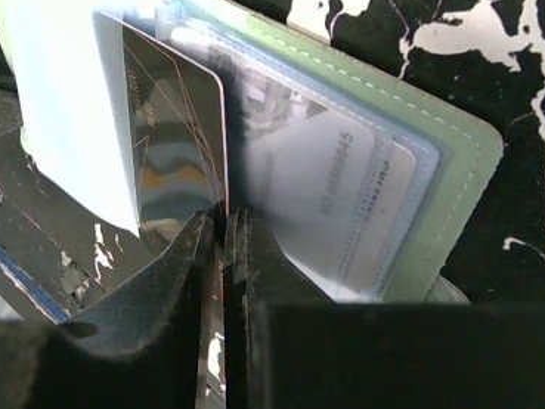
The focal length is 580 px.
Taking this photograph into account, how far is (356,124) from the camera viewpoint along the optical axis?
0.116 meters

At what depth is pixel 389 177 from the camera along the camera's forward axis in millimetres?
118

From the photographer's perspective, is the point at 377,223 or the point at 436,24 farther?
the point at 377,223

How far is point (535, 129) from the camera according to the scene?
0.330 ft

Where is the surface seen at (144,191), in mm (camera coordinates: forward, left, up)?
(184, 41, 4)

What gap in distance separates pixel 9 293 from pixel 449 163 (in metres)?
0.334

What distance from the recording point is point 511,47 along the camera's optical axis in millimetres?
95

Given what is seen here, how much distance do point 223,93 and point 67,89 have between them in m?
0.065

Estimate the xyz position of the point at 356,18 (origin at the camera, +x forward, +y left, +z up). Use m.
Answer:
(0.110, -0.016, 0.036)

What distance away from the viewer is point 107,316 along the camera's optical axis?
8.4 centimetres

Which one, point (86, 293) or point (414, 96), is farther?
point (86, 293)

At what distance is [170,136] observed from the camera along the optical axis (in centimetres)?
15.6

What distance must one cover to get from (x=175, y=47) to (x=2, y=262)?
0.259 metres

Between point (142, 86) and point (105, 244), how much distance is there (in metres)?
0.105

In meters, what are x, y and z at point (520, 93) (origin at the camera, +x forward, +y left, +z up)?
(0.099, -0.042, 0.019)

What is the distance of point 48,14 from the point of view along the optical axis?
0.519 feet

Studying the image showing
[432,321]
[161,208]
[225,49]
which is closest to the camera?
[432,321]

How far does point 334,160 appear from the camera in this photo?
124mm

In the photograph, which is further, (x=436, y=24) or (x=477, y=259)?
(x=477, y=259)

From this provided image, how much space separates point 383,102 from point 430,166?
15 millimetres

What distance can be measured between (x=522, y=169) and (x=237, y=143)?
0.065m

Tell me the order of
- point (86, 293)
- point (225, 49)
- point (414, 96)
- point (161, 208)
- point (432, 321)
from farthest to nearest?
1. point (86, 293)
2. point (161, 208)
3. point (225, 49)
4. point (414, 96)
5. point (432, 321)

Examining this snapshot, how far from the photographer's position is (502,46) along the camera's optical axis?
0.096 meters
